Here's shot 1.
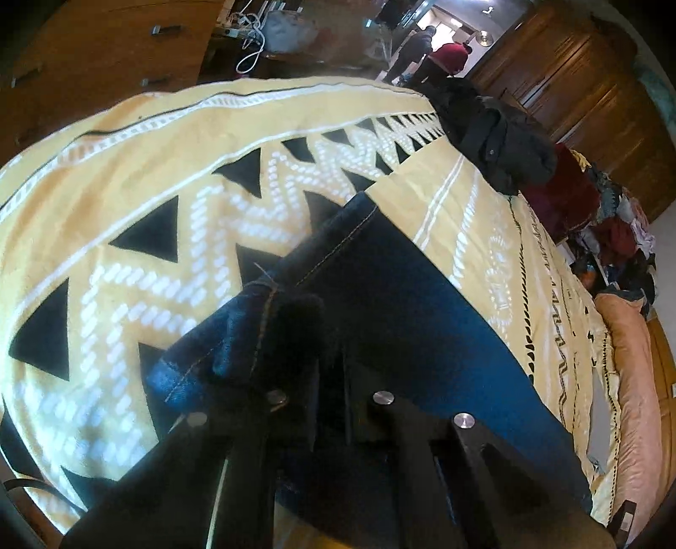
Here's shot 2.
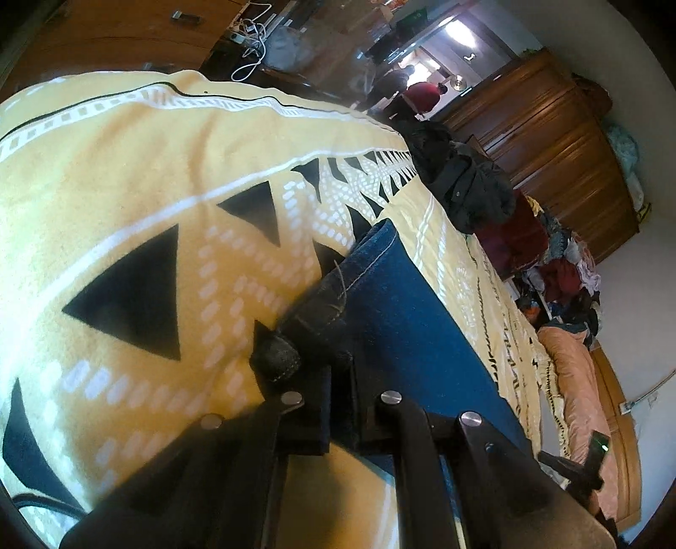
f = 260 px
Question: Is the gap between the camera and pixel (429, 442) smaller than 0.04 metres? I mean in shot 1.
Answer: No

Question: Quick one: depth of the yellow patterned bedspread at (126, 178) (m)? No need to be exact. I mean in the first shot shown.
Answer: 0.11 metres

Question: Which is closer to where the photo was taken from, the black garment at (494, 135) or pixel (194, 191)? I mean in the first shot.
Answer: Pixel (194, 191)

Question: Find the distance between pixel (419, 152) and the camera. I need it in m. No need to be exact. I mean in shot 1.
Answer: 0.38 metres

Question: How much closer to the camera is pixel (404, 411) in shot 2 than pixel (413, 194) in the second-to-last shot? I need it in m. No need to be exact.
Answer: 0.22 metres

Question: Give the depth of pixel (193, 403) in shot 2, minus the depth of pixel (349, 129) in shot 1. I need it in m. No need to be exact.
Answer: -0.22 metres

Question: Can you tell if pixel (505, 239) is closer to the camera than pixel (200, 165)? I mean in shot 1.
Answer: No

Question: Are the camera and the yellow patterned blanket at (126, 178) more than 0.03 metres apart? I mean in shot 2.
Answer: Yes

